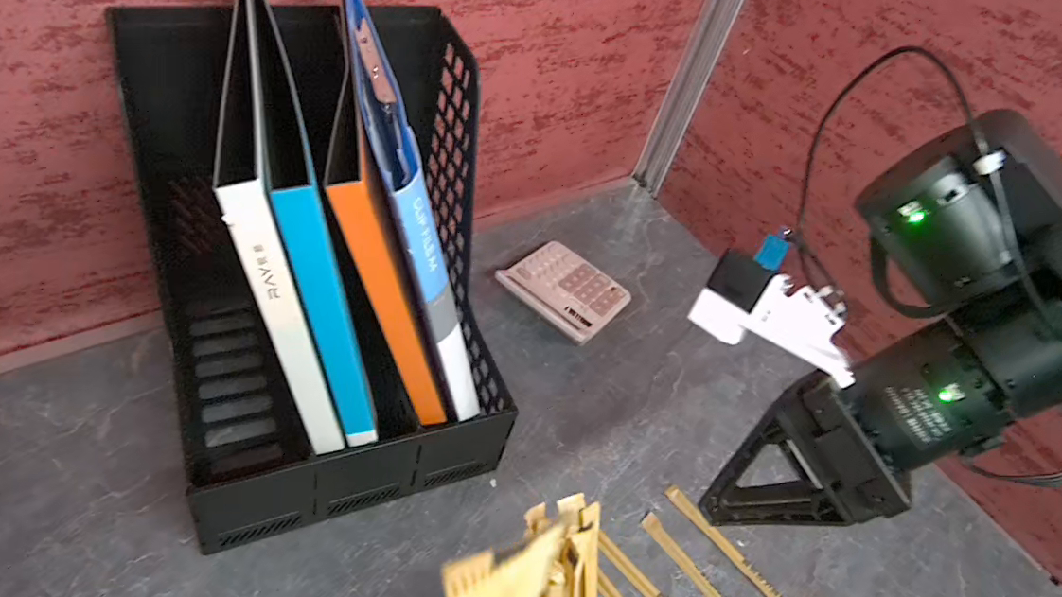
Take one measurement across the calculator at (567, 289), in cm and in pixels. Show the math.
Real size ≈ 11.8 cm
Edge pixels: (525, 257), (608, 321)
Size in pixels = √((608 − 525)² + (321 − 257)²) = 105 px
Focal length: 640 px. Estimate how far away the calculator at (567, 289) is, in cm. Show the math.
Depth = focal length × real size / size in pixels = 640 × 11.8 / 105 = 71.9 cm
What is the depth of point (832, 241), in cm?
79.4
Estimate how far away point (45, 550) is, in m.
0.467
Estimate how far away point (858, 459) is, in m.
0.309
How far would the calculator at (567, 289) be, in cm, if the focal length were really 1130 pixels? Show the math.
Depth = focal length × real size / size in pixels = 1130 × 11.8 / 105 = 127.0 cm
